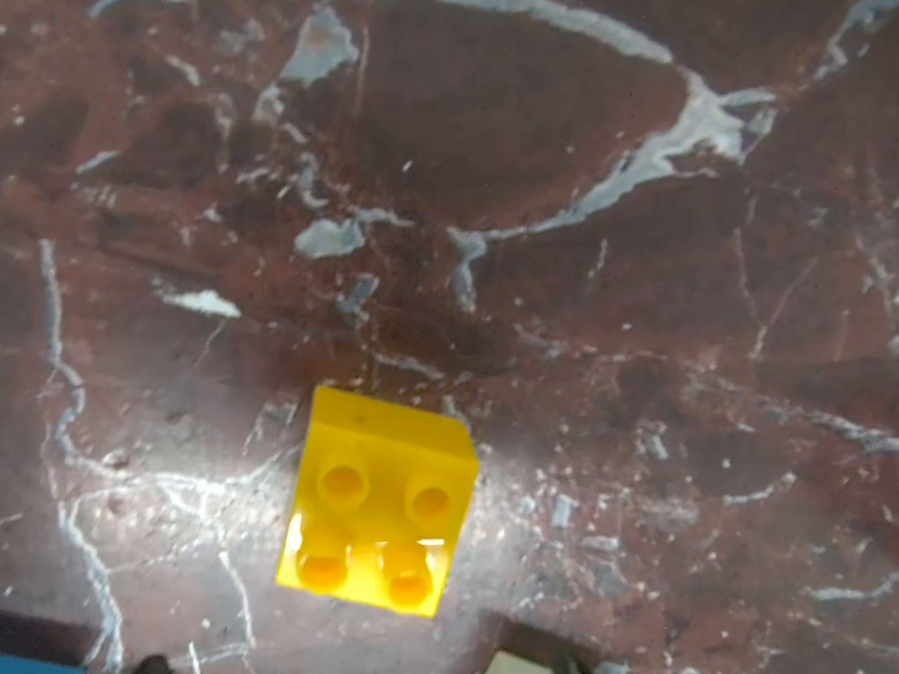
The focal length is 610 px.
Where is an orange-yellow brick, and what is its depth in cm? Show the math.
Position in the image: (387, 462)
Opposite edges: (297, 484), (463, 522)
Size in pixels = sqrt((463 - 297)^2 + (522 - 484)^2) = 170 px
True size ≈ 3.1 cm
Distance from the camera = focal length * true size / size in pixels = 610 * 3.1 / 170 = 11.1 cm
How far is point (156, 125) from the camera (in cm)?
11.3
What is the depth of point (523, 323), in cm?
12.4
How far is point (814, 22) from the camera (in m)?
0.11
